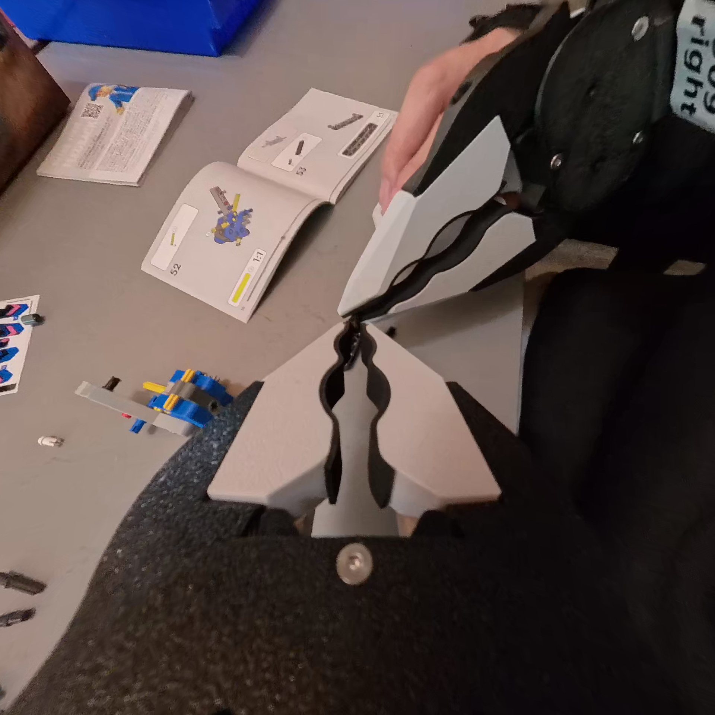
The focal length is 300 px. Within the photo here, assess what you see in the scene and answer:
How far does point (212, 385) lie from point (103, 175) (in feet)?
0.857

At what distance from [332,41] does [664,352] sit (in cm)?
46.0

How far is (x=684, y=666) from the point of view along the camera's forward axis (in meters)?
0.123

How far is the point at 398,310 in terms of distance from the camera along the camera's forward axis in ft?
0.500

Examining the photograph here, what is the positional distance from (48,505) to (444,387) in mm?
234

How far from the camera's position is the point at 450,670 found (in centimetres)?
4.0

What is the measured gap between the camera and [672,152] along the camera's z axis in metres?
0.190

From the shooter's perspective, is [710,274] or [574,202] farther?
[710,274]

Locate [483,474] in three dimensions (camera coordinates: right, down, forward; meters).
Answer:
(0.029, 0.027, 0.069)

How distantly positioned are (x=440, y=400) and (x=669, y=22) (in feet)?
0.519

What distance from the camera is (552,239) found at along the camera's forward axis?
0.155 m

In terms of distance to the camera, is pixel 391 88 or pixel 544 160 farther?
pixel 391 88

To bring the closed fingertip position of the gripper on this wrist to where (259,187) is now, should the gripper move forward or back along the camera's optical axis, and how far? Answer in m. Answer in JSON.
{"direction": "forward", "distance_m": 0.087}

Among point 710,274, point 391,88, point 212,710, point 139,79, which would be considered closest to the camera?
point 212,710

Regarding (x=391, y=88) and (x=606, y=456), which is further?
(x=391, y=88)

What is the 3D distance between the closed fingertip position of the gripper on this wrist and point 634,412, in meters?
0.157

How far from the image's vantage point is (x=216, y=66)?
0.341 m

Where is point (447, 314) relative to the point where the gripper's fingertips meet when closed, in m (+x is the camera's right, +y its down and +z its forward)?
(0.064, -0.016, 0.060)

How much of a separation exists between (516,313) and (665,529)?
135mm

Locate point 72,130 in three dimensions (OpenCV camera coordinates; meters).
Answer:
(-0.281, -0.224, 0.296)

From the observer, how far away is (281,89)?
32.0 centimetres

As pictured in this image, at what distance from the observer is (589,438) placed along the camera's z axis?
180 millimetres

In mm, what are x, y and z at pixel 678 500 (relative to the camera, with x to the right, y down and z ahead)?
(141, 63, 132)

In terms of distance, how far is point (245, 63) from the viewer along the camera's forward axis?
1.122ft

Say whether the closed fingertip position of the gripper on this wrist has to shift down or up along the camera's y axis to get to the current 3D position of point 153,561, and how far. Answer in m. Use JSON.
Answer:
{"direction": "down", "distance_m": 0.051}

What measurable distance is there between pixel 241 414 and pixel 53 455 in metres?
0.188

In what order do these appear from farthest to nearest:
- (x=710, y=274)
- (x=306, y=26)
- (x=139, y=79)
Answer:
(x=306, y=26), (x=139, y=79), (x=710, y=274)
